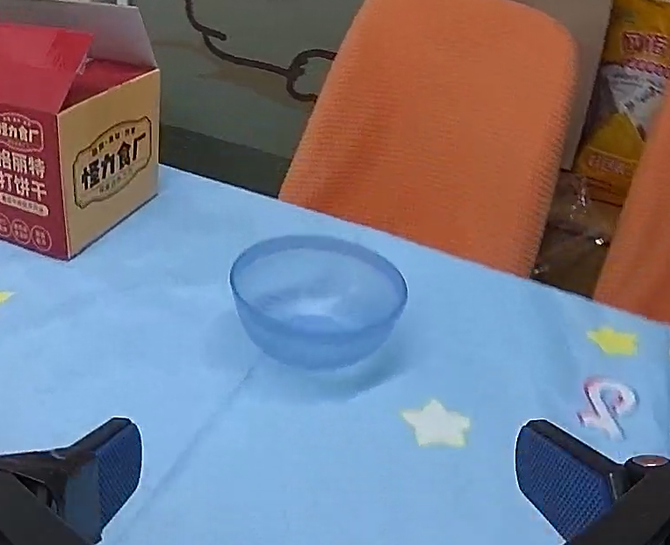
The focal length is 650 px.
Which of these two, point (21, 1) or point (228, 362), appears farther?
point (21, 1)

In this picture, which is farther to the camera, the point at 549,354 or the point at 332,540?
the point at 549,354

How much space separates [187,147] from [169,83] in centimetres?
18.6

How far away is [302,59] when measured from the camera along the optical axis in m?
1.520

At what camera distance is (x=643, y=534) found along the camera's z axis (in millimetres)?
70

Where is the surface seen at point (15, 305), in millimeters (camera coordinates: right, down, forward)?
(-203, 21, 383)

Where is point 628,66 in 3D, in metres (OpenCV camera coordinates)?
(0.540, -0.377, 1.080)

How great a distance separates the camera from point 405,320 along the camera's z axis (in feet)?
1.388

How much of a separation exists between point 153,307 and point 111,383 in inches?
2.88

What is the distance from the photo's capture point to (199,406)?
33.6 centimetres

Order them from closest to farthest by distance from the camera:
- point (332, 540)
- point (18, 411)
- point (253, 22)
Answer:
point (332, 540), point (18, 411), point (253, 22)

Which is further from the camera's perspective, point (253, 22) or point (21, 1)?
point (253, 22)

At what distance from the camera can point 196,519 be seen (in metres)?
0.275

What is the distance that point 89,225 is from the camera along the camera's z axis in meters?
0.444

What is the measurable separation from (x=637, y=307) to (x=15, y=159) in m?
0.770

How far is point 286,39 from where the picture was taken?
1.511 meters

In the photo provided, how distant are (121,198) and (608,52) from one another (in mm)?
973

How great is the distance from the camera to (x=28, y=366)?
340 millimetres

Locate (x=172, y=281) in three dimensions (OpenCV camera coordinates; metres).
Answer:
(-0.108, 0.006, 0.428)

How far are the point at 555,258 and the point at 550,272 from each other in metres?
0.024

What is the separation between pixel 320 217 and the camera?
0.527 m

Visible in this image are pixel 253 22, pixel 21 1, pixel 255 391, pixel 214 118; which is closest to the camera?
pixel 255 391

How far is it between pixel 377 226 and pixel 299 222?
17.53 inches
